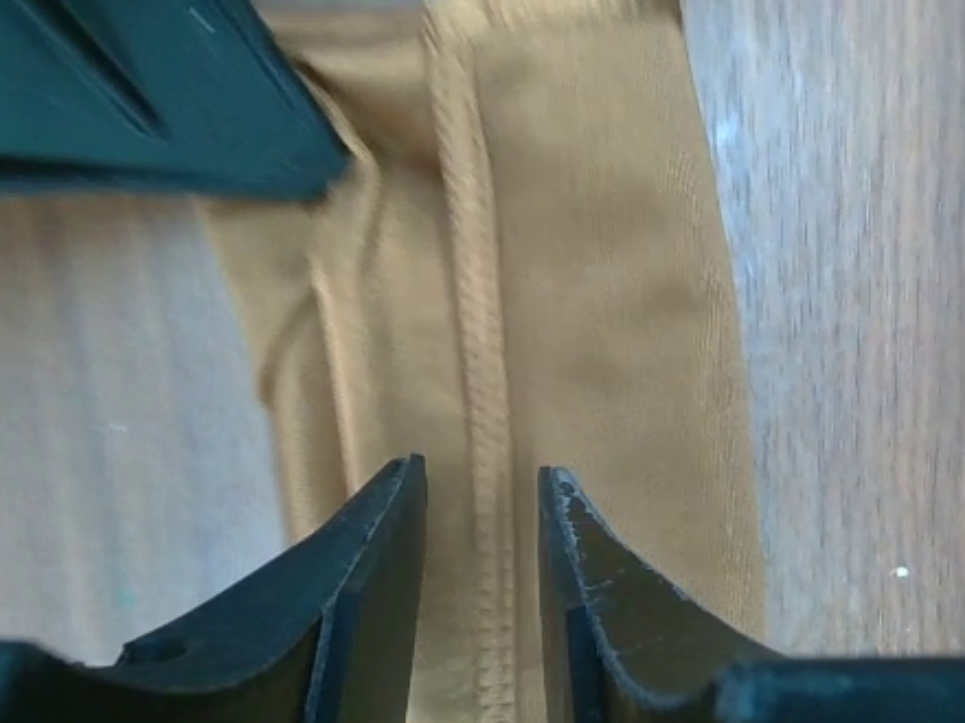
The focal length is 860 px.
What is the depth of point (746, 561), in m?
0.17
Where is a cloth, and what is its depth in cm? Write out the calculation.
Pixel: (501, 303)
Endpoints: (282, 463), (744, 376)
Apparent size = √((744 − 282)² + (463 − 376)²) = 470 px
Actual size ≈ 9.4 cm
Distance from the camera = focal length × actual size ÷ apparent size = 860 × 9.4 ÷ 470 = 17.2 cm
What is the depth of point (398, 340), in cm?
16.8
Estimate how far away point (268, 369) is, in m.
0.17
